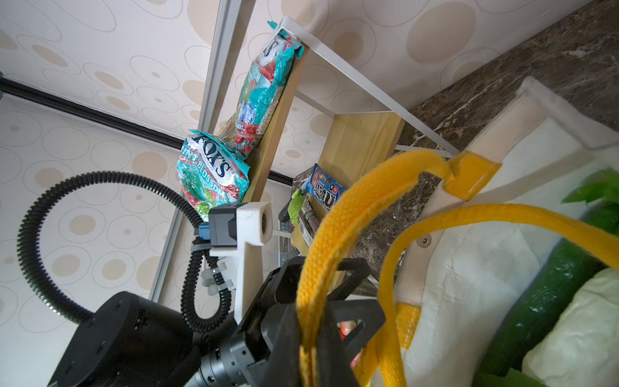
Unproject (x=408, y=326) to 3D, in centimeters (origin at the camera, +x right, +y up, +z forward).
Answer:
(9.7, -12.3, 21.1)

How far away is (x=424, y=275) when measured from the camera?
212mm

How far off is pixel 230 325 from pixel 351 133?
1.118 feet

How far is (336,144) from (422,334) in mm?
328

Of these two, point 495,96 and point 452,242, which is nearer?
point 452,242

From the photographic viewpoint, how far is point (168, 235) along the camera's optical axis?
0.758 meters

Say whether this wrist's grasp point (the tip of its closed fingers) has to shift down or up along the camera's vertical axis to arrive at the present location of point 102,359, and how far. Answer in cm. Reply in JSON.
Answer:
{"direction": "down", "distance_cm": 4.4}

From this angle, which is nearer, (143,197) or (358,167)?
(358,167)

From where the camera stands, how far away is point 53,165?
0.659 m

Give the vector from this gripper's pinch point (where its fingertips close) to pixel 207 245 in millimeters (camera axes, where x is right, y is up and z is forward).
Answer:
(-81, 10, 79)

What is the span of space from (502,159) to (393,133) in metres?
0.159

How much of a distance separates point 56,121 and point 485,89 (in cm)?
115.2

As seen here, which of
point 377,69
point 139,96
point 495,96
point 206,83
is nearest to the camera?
point 495,96

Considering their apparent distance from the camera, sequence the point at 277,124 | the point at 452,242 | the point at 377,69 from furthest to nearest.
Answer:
1. the point at 377,69
2. the point at 277,124
3. the point at 452,242

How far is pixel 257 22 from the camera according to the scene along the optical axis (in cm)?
39.4

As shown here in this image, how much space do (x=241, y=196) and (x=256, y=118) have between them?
96 mm

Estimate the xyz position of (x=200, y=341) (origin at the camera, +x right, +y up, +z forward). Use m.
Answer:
(-0.091, -0.117, 0.181)

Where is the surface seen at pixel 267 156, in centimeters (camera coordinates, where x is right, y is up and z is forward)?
(-4.9, 3.8, 25.0)

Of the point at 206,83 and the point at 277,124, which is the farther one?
the point at 206,83

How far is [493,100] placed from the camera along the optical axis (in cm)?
36.4

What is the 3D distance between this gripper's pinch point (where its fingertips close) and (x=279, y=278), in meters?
0.106

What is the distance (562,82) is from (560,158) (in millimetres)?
246

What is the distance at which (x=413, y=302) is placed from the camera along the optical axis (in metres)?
0.214

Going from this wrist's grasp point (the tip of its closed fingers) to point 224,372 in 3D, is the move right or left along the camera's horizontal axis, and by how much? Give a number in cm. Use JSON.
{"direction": "left", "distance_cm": 6.4}

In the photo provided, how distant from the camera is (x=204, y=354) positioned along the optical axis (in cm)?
17.3

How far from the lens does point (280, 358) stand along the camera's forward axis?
6.4 cm

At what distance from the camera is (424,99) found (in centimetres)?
50.0
